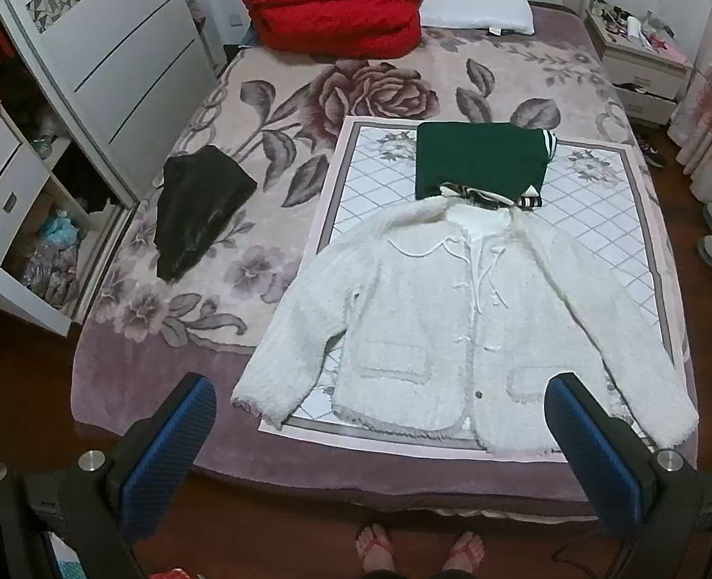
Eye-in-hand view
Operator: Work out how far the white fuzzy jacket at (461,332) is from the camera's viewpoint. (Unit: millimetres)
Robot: 722 mm.
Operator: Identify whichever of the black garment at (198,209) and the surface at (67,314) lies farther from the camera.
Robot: The surface at (67,314).
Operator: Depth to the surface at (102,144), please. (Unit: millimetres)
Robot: 1195 mm.
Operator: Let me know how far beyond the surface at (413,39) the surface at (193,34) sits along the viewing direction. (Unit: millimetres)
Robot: 357 mm.
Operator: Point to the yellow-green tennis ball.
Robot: No yellow-green tennis ball visible.
